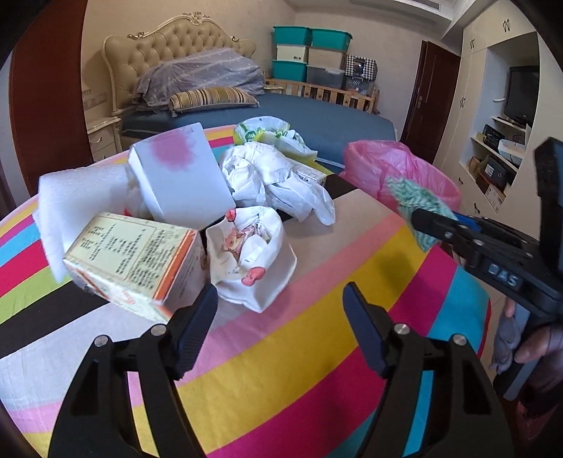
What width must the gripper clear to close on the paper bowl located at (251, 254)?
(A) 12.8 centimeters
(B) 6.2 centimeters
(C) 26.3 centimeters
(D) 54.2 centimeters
(B) 6.2 centimeters
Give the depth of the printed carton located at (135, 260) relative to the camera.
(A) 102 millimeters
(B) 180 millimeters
(A) 102 millimeters
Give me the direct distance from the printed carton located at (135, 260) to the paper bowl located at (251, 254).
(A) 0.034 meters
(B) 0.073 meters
(B) 0.073 meters
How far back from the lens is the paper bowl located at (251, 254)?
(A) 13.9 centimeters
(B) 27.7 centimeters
(A) 13.9 centimeters
